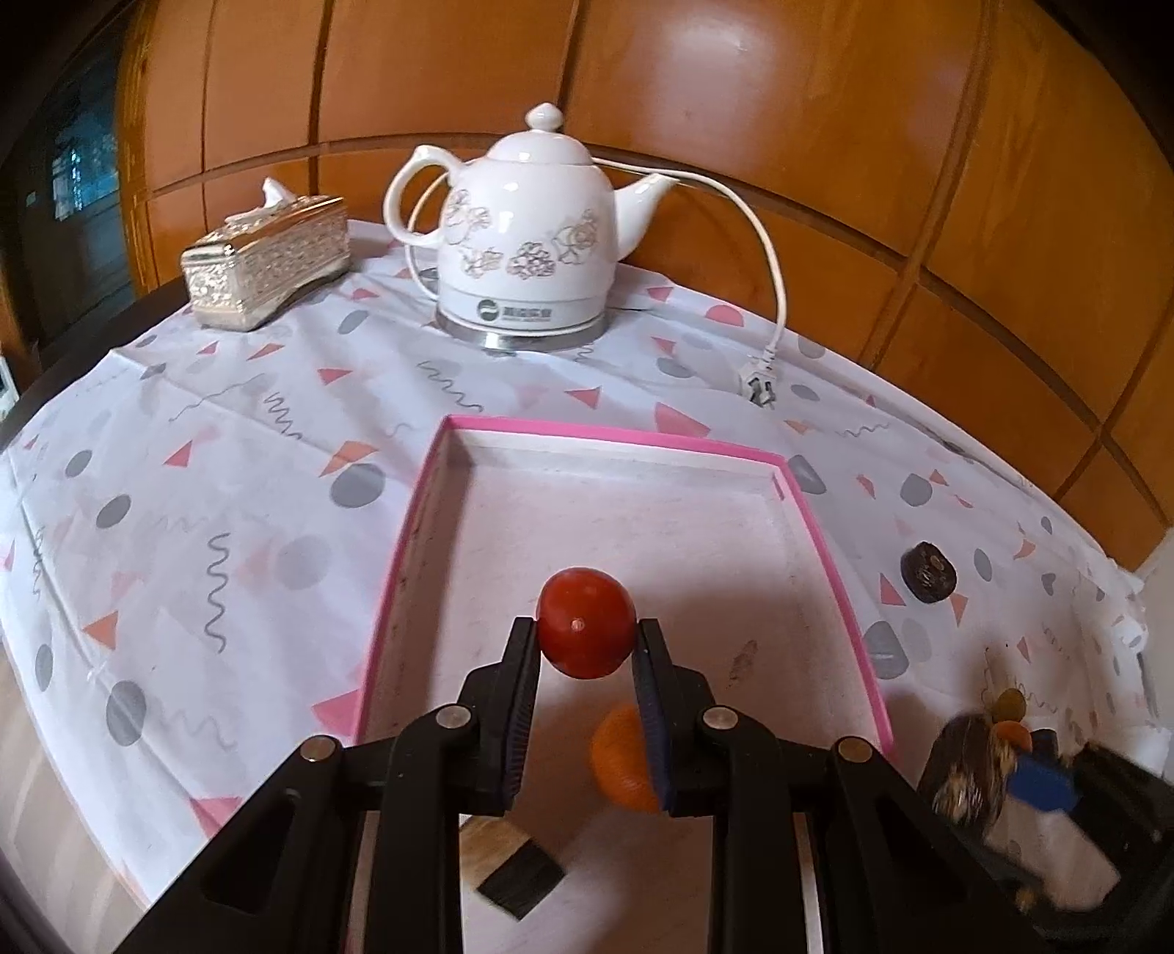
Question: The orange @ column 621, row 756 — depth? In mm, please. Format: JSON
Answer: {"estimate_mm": 116}

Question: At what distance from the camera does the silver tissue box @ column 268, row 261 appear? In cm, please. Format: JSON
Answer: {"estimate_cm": 29.8}

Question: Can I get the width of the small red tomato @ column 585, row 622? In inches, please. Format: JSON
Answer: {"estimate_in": 1.0}

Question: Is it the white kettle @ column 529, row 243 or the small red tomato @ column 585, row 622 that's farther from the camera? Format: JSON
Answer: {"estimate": "white kettle"}

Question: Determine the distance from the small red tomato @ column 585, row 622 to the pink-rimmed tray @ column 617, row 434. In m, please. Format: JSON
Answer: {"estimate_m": 0.138}

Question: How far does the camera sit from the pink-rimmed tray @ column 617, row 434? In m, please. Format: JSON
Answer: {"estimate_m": 0.228}

